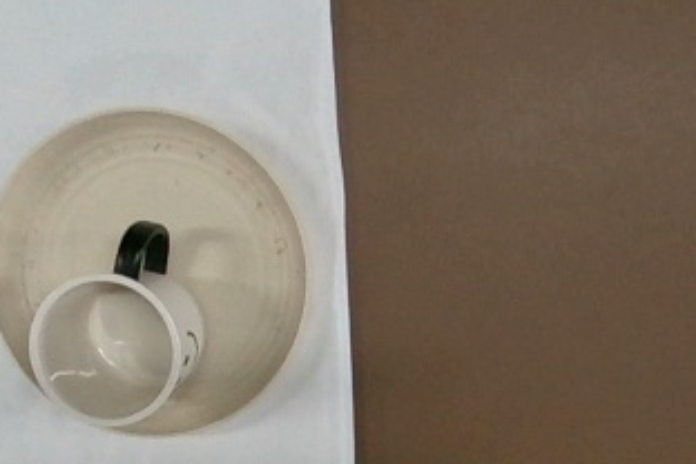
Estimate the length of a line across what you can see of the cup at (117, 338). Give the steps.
True size ≈ 11.2 cm
Opposite edges: (49, 395), (184, 285)
Apparent size = √((184 − 49)² + (395 − 285)²) = 174 px
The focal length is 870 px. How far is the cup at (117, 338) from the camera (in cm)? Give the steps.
Depth = focal length × true size / apparent size = 870 × 11.2 / 174 = 56.0 cm
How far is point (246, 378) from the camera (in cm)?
61.6
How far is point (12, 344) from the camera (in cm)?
61.1
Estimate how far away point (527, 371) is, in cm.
61.8
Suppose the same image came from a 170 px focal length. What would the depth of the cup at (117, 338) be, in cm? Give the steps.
Depth = focal length × true size / apparent size = 170 × 11.2 / 174 = 10.9 cm
